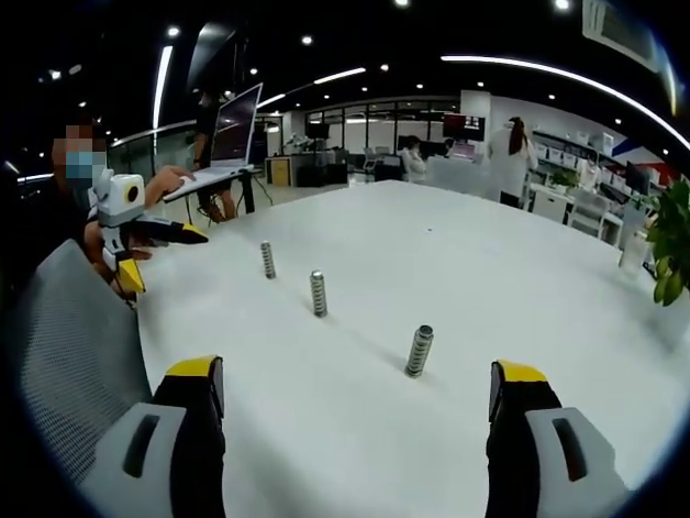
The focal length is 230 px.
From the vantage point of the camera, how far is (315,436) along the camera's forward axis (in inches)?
5.60

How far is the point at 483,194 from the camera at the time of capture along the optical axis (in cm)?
108.6

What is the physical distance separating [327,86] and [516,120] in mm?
5112

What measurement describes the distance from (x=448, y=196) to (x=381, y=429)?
0.941 m

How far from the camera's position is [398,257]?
0.402m

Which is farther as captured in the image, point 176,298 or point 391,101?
point 391,101

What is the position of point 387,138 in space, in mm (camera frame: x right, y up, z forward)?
(1127, 3290, 5639)

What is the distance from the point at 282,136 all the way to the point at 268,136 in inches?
16.35

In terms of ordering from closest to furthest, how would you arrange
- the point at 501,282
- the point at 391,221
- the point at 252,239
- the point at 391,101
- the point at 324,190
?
the point at 501,282
the point at 252,239
the point at 391,221
the point at 324,190
the point at 391,101

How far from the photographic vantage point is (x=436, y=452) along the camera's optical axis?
12.1 cm

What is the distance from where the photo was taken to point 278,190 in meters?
4.827

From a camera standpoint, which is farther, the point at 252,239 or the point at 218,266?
the point at 252,239

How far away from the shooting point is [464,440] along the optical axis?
0.409 ft

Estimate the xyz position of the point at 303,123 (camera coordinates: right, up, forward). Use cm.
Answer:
(-122.7, 394.7, 590.1)

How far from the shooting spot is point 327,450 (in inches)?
5.17

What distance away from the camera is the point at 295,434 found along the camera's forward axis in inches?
5.61

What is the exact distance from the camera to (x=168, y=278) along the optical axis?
1.134 feet

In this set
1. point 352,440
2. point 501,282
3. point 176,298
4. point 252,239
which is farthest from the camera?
point 252,239

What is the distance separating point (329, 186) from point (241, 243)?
16.212 feet

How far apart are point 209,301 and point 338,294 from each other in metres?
0.191

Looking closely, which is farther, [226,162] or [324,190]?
[324,190]

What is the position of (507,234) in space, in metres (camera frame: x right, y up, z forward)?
(0.435, 0.067, 0.514)

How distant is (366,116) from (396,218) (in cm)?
628.9
